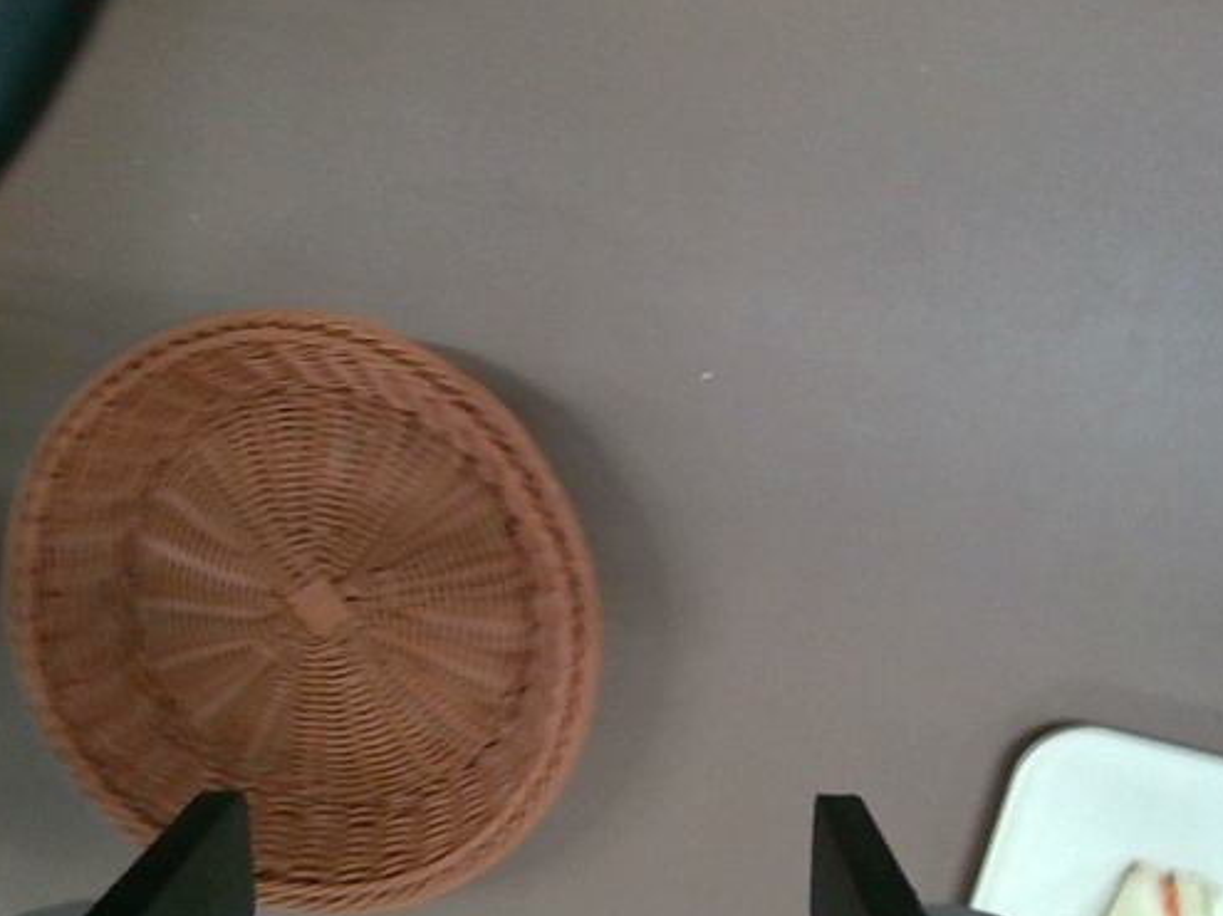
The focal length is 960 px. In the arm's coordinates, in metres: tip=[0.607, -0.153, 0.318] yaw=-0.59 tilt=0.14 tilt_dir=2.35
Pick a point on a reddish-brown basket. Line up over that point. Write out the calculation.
Reddish-brown basket: at (310, 612)
Going straight down, the gripper lands at: (668, 518)
Gap right in the image ≈ -0.182 m
Gap up in the image ≈ -0.048 m
Image right, in the arm's axes = (cos(yaw), sin(yaw)) = (cos(-0.59), sin(-0.59)) = (0.831, -0.556)
Image up, in the arm's axes = (-sin(yaw), cos(yaw)) = (0.556, 0.831)
Move = gap right · image right + gap up · image up = -0.182 · (0.831, -0.556) + (-0.048) · (0.556, 0.831) = (-0.178, 0.061) m
Target = tip + move = (0.607, -0.153) + (-0.178, 0.061) = (0.429, -0.092) m
Distance to move = √((-0.178)² + 0.061²) = 0.188 m
Already lined up (within 0.02 m)? 0.188 ≥ 0.02, so no
